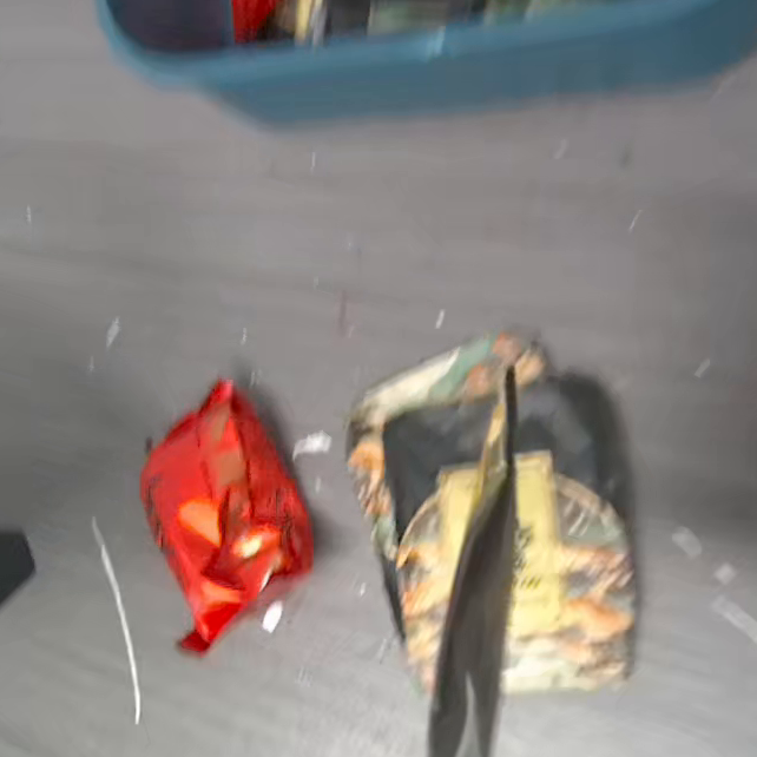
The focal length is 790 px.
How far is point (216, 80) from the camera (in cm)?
25.7
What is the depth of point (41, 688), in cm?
33.9
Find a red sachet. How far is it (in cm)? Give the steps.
Position in the image: (228, 514)
Endpoints: (200, 406), (250, 604)
Size in pixels = sqrt((250 - 200)^2 + (604 - 406)^2) = 204 px
Actual size ≈ 6.8 cm
Depth = focal length * actual size / size in pixels = 790 * 6.8 / 204 = 26.3 cm
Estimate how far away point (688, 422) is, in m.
0.246
